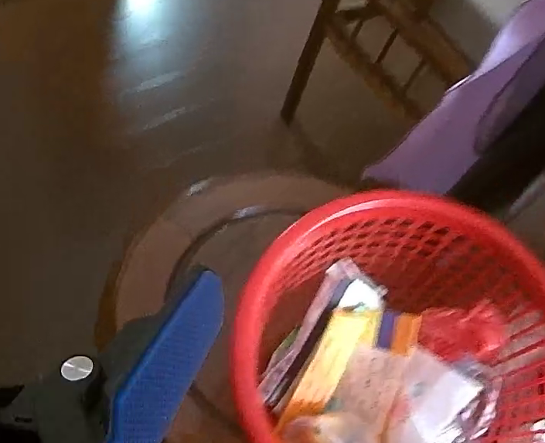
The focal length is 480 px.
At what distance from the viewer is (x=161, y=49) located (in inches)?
42.06

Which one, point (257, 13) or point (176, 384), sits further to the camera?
point (257, 13)

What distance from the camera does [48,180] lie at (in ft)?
2.762

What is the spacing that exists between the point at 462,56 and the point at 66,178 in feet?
2.394

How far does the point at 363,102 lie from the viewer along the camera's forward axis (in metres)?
1.108

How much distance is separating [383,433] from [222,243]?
0.784 ft

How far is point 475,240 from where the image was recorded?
289 mm

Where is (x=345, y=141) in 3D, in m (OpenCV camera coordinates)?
(0.162, -0.178, 1.034)

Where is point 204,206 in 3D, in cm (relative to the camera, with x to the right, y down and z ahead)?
(-6.6, -1.3, 46.0)

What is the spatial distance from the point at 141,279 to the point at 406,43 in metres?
0.543

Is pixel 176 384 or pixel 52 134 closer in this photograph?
pixel 176 384

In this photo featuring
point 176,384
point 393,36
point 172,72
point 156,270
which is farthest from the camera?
point 172,72

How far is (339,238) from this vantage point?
0.287 m

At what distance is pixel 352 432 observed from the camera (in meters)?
0.251

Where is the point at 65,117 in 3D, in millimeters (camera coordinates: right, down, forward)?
(-445, -190, 917)

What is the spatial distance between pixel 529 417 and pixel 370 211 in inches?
6.60

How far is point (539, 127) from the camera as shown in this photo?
351 mm

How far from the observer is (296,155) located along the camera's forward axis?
0.990 m

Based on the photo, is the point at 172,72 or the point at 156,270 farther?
the point at 172,72

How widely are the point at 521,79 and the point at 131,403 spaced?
36.3cm

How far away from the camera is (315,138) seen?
1.022m

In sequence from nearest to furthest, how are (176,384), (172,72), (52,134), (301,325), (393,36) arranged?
(176,384)
(301,325)
(393,36)
(52,134)
(172,72)

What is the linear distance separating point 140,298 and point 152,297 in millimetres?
11
